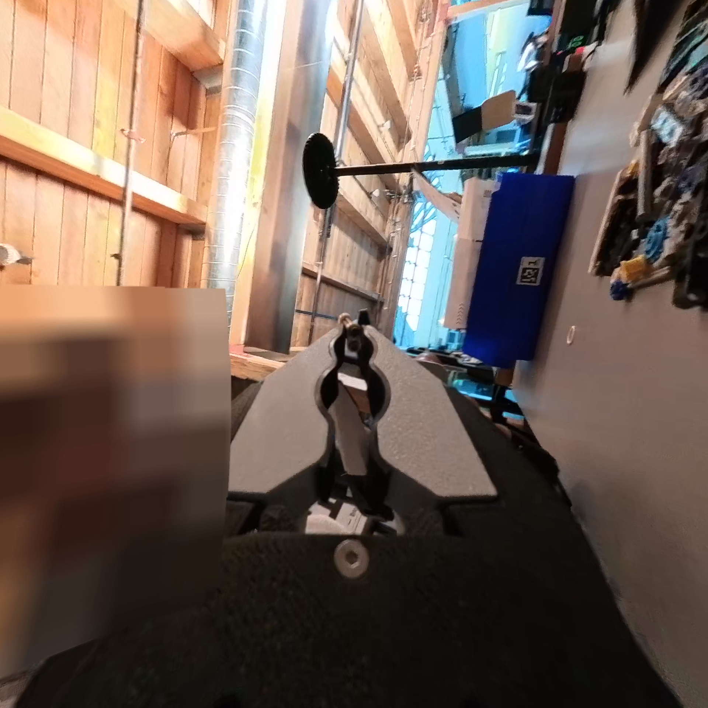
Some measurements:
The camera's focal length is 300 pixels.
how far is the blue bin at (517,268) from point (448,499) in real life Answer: 18.6 inches
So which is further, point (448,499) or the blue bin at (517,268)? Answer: the blue bin at (517,268)
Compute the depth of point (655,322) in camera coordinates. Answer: 5.4 inches
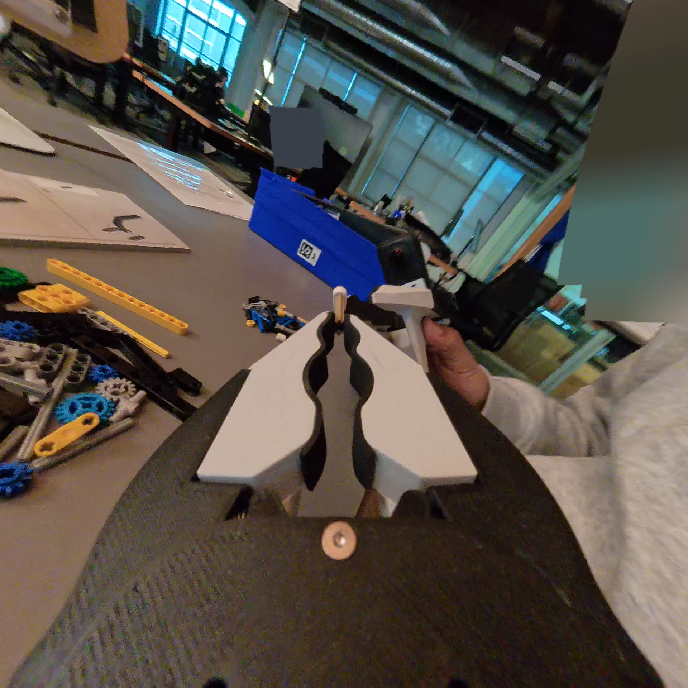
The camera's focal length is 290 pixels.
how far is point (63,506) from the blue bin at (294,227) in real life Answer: 18.5 inches
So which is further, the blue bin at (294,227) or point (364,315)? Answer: the blue bin at (294,227)
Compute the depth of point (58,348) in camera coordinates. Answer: 6.4 inches
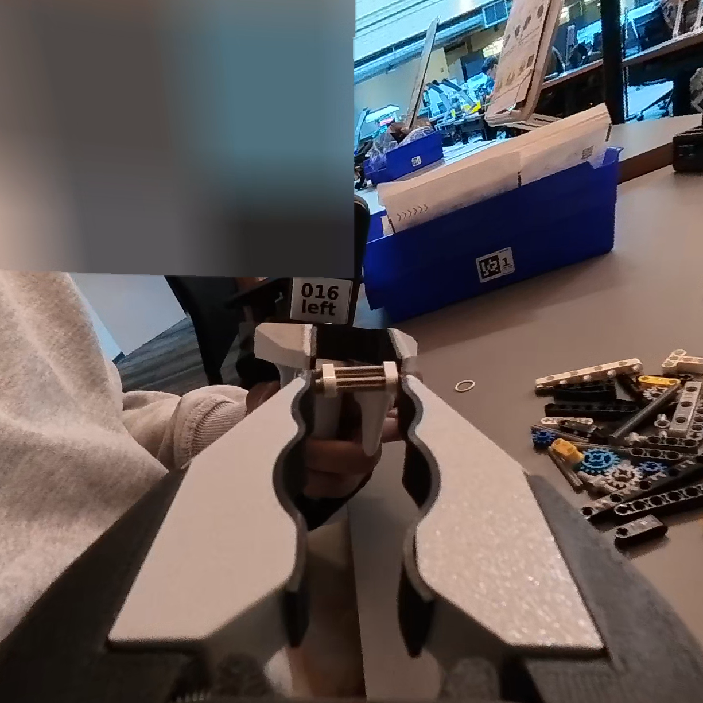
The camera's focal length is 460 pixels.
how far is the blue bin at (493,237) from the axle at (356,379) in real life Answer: 17.0 inches
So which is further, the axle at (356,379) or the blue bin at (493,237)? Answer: the blue bin
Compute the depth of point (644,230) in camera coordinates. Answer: 22.1 inches
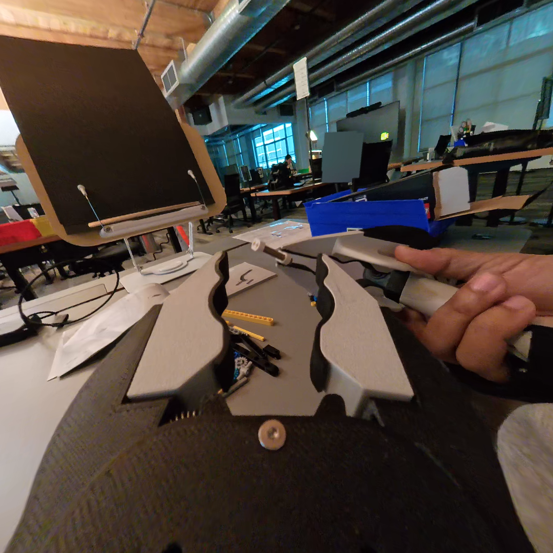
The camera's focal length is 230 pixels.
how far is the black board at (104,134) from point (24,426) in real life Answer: 20.1 inches
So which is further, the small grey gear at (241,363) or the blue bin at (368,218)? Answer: the blue bin
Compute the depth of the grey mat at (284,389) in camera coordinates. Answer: 8.6 inches
